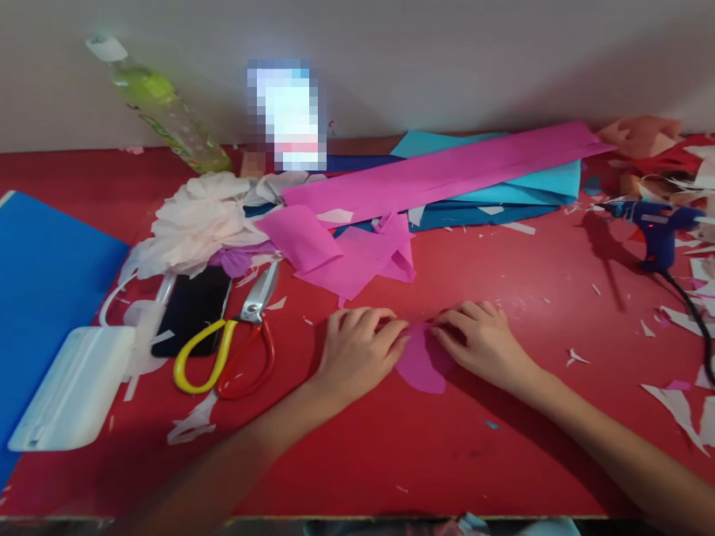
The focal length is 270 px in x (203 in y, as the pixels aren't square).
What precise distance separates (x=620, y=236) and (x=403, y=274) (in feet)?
1.063

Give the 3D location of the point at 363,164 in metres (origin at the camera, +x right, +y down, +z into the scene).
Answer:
(0.011, -0.211, 0.414)

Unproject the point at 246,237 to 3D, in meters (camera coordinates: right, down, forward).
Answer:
(-0.152, -0.056, 0.387)

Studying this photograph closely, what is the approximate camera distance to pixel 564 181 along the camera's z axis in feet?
1.226

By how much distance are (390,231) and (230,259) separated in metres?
0.225

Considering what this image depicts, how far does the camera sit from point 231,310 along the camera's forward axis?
35.6cm

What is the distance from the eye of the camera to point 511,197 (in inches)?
15.26

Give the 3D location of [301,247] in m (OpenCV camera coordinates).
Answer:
(-0.074, -0.036, 0.374)

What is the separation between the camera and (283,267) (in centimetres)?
38.6

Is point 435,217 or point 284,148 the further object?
point 284,148

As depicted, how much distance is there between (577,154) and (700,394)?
41.8 centimetres

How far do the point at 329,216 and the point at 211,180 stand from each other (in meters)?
0.200

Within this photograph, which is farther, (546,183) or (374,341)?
(546,183)

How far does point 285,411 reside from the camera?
0.856ft

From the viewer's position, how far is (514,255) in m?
0.364

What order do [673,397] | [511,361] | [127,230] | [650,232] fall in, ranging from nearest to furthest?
[511,361] < [673,397] < [650,232] < [127,230]

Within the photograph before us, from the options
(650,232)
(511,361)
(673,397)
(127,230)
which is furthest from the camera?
(127,230)

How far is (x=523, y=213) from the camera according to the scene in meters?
0.391

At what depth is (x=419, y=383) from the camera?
11.78 inches

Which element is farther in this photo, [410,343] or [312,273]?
[312,273]

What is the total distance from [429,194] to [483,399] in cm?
34.9

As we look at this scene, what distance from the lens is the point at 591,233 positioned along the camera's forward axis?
37.2 centimetres

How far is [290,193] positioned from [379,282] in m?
0.218
